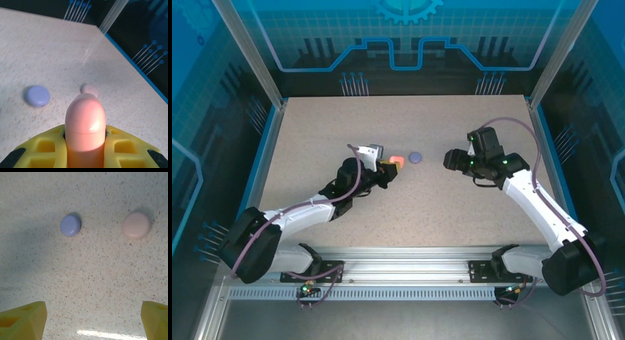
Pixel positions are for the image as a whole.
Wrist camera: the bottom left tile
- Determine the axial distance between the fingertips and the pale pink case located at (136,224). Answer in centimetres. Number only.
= 17.3
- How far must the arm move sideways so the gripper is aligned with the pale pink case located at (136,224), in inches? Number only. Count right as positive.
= 3.0
